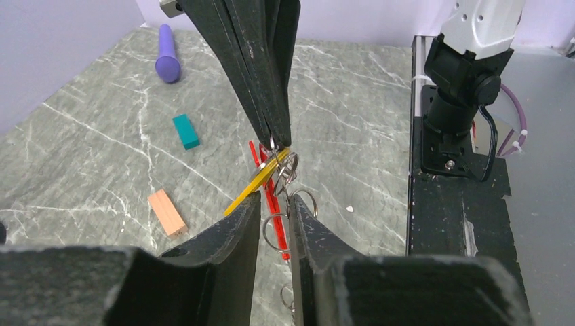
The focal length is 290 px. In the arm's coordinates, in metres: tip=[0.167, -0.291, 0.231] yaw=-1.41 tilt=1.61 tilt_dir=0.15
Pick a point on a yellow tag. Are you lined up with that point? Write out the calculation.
Yellow tag: at (262, 176)
Spot straight below the gripper: (274, 199)
Gap right in the image ≈ -0.003 m
Gap up in the image ≈ -0.001 m
Image right, in the arm's axes = (cos(yaw), sin(yaw)) = (cos(-1.41), sin(-1.41)) = (0.160, -0.987)
Image up, in the arm's axes = (-sin(yaw), cos(yaw)) = (0.987, 0.160)
Move = gap right * image right + gap up * image up = -0.003 * (0.160, -0.987) + (-0.001) * (0.987, 0.160) = (-0.001, 0.003) m
Target = tip + move = (0.167, -0.291) + (-0.001, 0.003) = (0.166, -0.288) m
Length of the move = sqrt((-0.001)^2 + 0.003^2) = 0.003 m
Lined up (within 0.02 m)? 0.003 < 0.02, so yes
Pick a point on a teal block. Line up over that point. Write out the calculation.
Teal block: at (188, 137)
Spot straight below the gripper: (274, 199)
Gap right in the image ≈ -0.172 m
Gap up in the image ≈ 0.264 m
Image right, in the arm's axes = (cos(yaw), sin(yaw)) = (cos(-1.41), sin(-1.41)) = (0.160, -0.987)
Image up, in the arm's axes = (-sin(yaw), cos(yaw)) = (0.987, 0.160)
Move = gap right * image right + gap up * image up = -0.172 * (0.160, -0.987) + 0.264 * (0.987, 0.160) = (0.233, 0.212) m
Target = tip + move = (0.167, -0.291) + (0.233, 0.212) = (0.400, -0.079) m
Length of the move = sqrt(0.233^2 + 0.212^2) = 0.315 m
Already lined up (within 0.02 m)? 0.315 >= 0.02, so no
